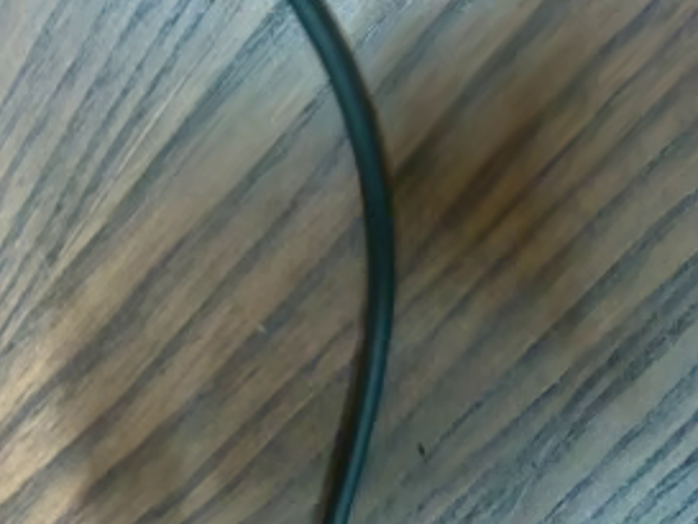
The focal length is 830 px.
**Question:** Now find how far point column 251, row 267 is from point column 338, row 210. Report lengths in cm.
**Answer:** The straight-line distance between point column 338, row 210 and point column 251, row 267 is 1.6 cm.

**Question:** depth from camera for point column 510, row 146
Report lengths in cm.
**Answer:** Measured from the camera, point column 510, row 146 is 11.7 cm away.

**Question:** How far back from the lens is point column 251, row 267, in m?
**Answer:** The distance from the camera to point column 251, row 267 is 0.126 m.

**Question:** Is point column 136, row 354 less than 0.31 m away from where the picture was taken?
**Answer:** Yep.

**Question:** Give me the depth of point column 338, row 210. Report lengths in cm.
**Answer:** Relative to the camera, point column 338, row 210 sits at a depth of 12.2 cm.

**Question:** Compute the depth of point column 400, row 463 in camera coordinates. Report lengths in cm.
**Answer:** Point column 400, row 463 lies at roughly 13.0 cm from the camera.

